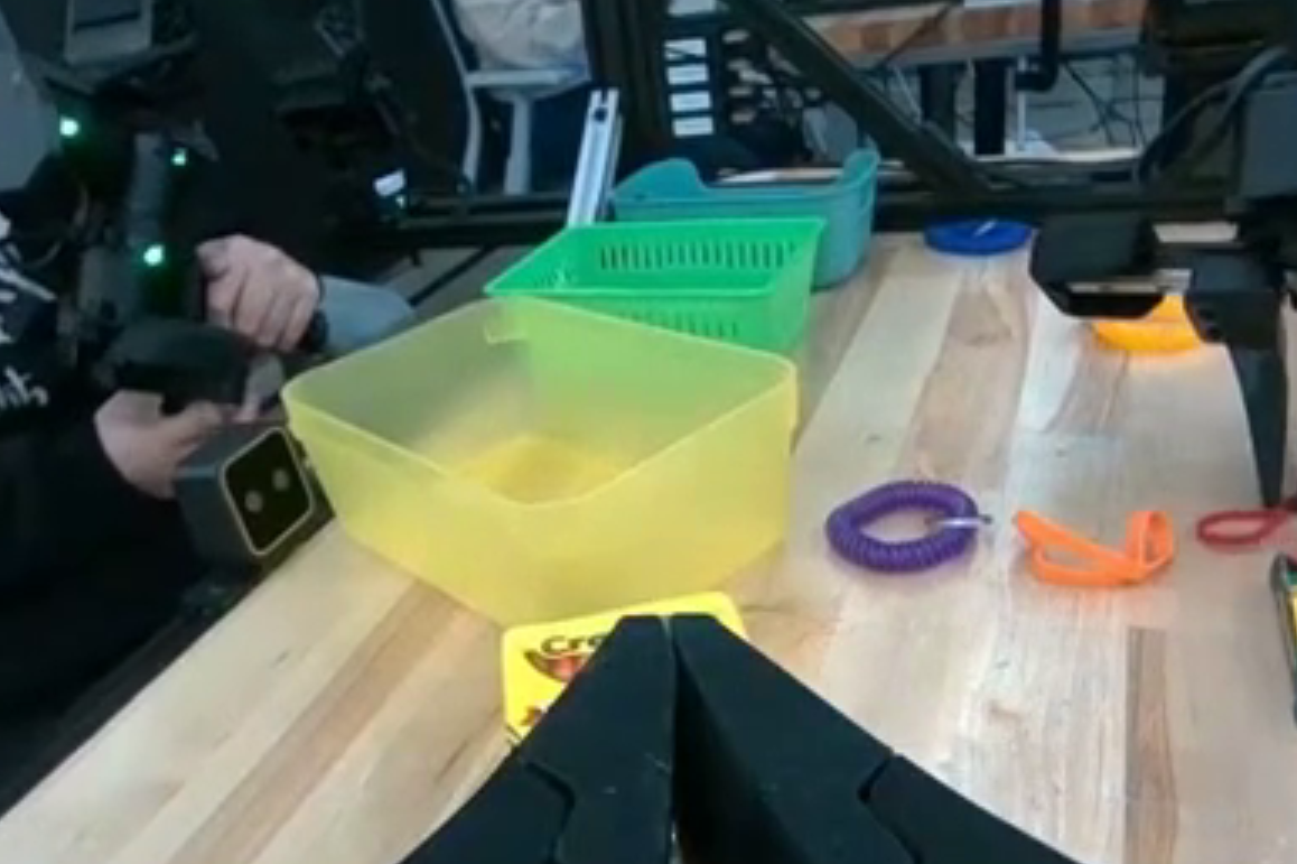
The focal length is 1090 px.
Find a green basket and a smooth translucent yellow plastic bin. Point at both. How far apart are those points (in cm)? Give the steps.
Green basket: at (734, 300), depth ≈ 49.8 cm
Smooth translucent yellow plastic bin: at (546, 445), depth ≈ 50.9 cm
Gap in the image plane ≈ 10.8 cm
Depth gap = 50.9 - 49.8 = 1.1 cm
Distance = √(gap in the image plane² + depth gap²) = √(10.8² + 1.1²) = 10.9 cm
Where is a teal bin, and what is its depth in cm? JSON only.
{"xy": [666, 193], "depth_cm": 72.3}
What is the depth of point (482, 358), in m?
0.499
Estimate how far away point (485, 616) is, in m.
0.398
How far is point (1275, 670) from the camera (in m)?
0.311
